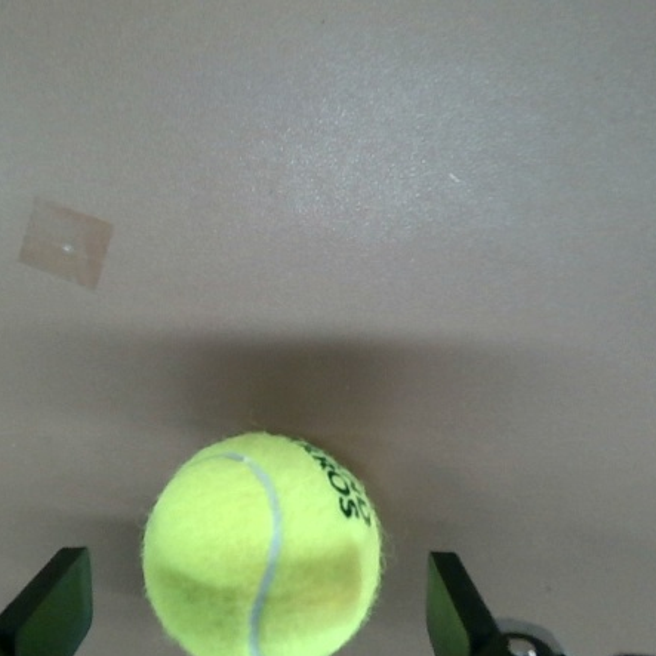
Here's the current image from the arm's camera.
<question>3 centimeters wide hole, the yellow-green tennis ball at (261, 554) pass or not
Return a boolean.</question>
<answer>False</answer>
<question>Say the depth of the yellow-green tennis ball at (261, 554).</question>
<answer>I'd say 14.8 centimeters.</answer>
